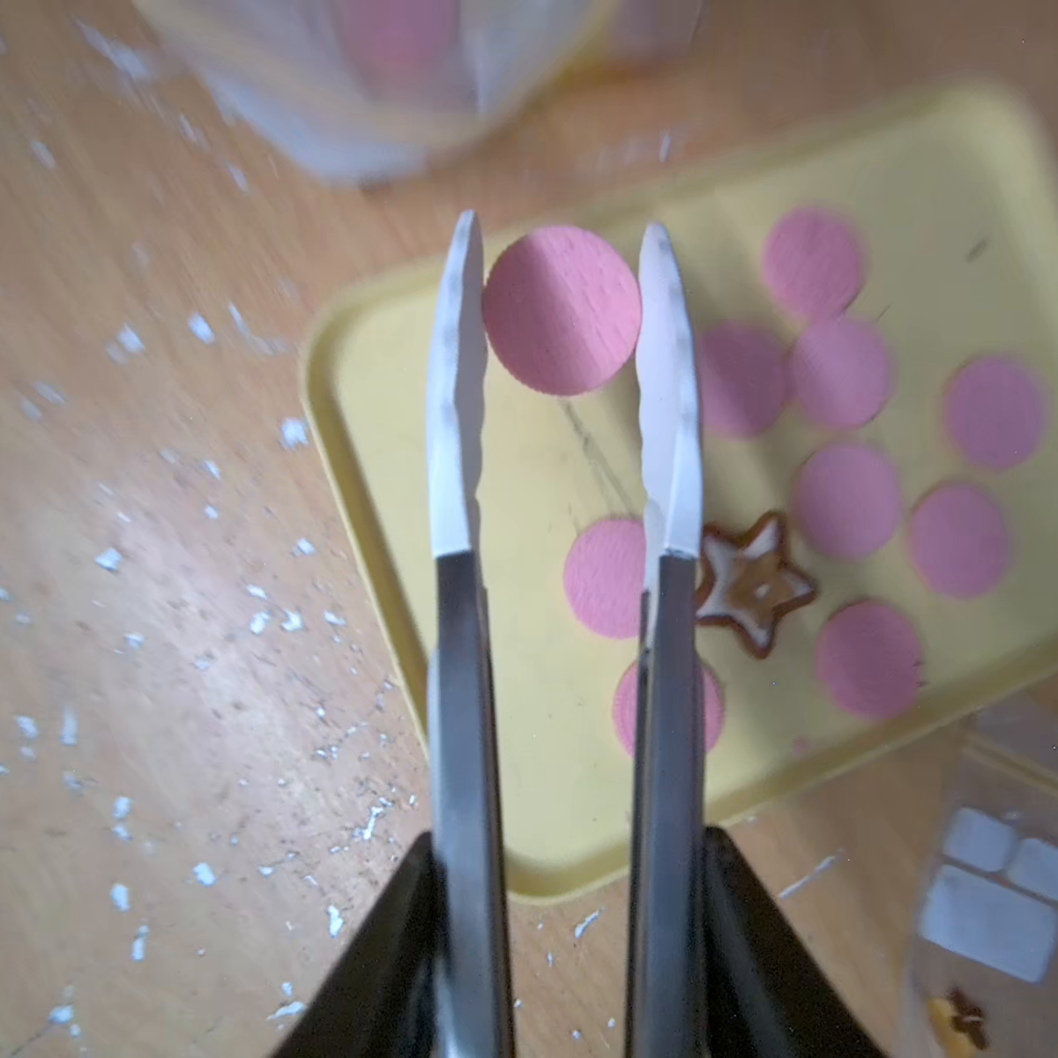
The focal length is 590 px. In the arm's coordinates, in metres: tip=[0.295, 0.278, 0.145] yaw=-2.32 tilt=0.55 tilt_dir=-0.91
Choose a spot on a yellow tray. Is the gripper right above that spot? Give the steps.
Yellow tray: pixel (1055, 230)
Where the gripper would land: (524, 696)
Offset right in the picture ~ 0.220 m
Offset up in the picture ~ 0.179 m
Picture right, in the arm's axes = (cos(yaw), sin(yaw)) = (cos(-2.32), sin(-2.32)) = (-0.681, -0.732)
Picture up, in the arm's axes = (-sin(yaw), cos(yaw)) = (0.732, -0.681)
Move = offset right * picture right + offset up * picture up = 0.220 * (-0.681, -0.732) + 0.179 * (0.732, -0.681) = (-0.019, -0.283) m
Target = tip + move = (0.295, 0.278) + (-0.019, -0.283) = (0.276, -0.005) m
Distance to move = sqrt((-0.019)**2 + (-0.283)**2) = 0.284 m
Lined up (within 0.02 m)? 0.284 >= 0.02, so no
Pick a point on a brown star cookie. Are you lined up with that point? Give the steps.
Brown star cookie: pixel (754, 583)
Where the gripper would land: (524, 696)
Offset right in the picture ~ 0.084 m
Offset up in the picture ~ 0.041 m
Picture right, in the arm's axes = (cos(yaw), sin(yaw)) = (cos(-2.32), sin(-2.32)) = (-0.681, -0.732)
Picture up, in the arm's axes = (-sin(yaw), cos(yaw)) = (0.732, -0.681)
Move = offset right * picture right + offset up * picture up = 0.084 * (-0.681, -0.732) + 0.041 * (0.732, -0.681) = (-0.027, -0.089) m
Target = tip + move = (0.295, 0.278) + (-0.027, -0.089) = (0.268, 0.189) m
Distance to move = sqrt((-0.027)**2 + (-0.089)**2) = 0.093 m
Lined up (within 0.02 m)? 0.093 >= 0.02, so no
